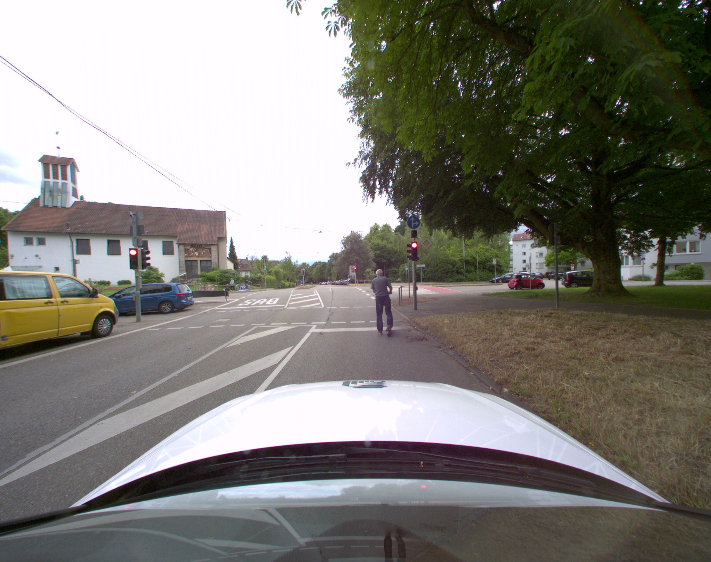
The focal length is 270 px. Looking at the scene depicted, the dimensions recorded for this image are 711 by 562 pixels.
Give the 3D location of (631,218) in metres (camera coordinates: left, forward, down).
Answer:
(-13.52, 13.28, -2.99)

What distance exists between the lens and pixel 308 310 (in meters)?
13.2

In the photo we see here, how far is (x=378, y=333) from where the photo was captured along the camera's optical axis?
24.7 feet

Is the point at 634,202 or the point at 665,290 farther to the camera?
the point at 665,290

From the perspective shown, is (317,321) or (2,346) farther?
(317,321)

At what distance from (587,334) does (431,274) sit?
129 feet

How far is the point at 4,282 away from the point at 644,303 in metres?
18.0

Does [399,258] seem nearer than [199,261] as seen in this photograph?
No

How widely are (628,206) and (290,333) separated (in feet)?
60.5

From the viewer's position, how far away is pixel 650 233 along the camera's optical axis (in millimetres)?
13721

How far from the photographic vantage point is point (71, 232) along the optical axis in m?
36.6

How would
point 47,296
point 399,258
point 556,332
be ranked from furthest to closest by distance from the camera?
point 399,258
point 47,296
point 556,332

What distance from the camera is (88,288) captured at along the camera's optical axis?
7689 millimetres

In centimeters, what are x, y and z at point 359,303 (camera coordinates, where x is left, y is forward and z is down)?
(6, 1615, 144)

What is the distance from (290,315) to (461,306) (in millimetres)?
7834

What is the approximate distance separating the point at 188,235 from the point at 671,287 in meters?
53.5

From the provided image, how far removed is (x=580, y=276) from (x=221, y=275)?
3963 cm

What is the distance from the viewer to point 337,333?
7.59m

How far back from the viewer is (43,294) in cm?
648

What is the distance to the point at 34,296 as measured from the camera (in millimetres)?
6328

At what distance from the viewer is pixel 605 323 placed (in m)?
5.79

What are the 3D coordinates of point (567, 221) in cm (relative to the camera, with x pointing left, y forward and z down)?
(-1201, 1546, -330)

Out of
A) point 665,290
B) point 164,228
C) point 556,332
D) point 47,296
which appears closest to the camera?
point 556,332
